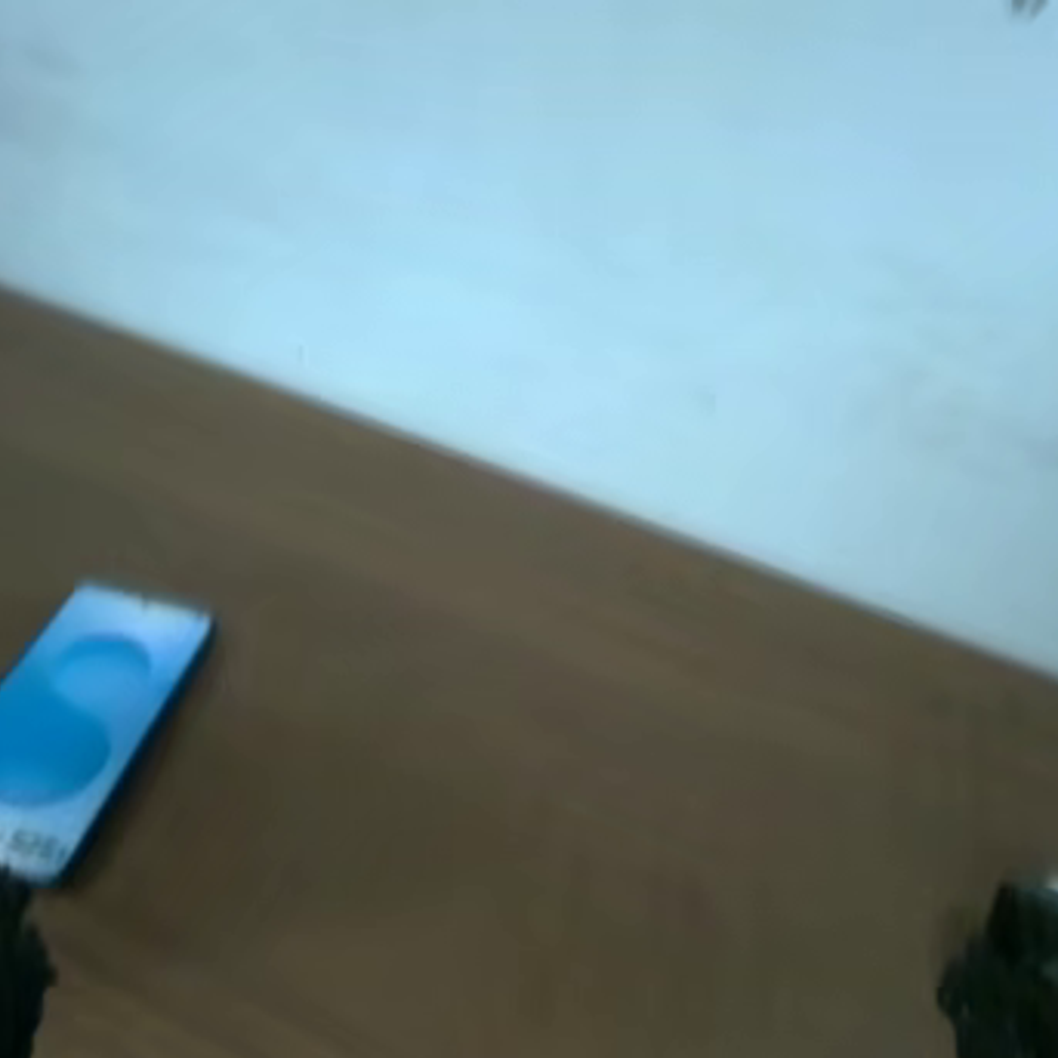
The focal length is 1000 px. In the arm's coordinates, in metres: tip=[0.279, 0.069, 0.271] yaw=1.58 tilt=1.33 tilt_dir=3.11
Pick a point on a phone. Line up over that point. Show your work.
Phone: at (13, 791)
Spot straight below the gripper: below the picture
Offset right in the picture ≈ -0.160 m
Offset up in the picture ≈ 0.209 m
Picture right, in the arm's axes = (cos(yaw), sin(yaw)) = (cos(1.58), sin(1.58)) = (-0.009, 1.000)
Picture up, in the arm's axes = (-sin(yaw), cos(yaw)) = (-1.000, -0.009)
Move = offset right * picture right + offset up * picture up = -0.160 * (-0.009, 1.000) + 0.209 * (-1.000, -0.009) = (-0.208, -0.162) m
Goal = tip + move = (0.279, 0.069) + (-0.208, -0.162) = (0.071, -0.093) m
Length of the move = sqrt((-0.208)^2 + (-0.162)^2) = 0.264 m
Lined up already (within 0.02 m)? 0.264 >= 0.02, so no
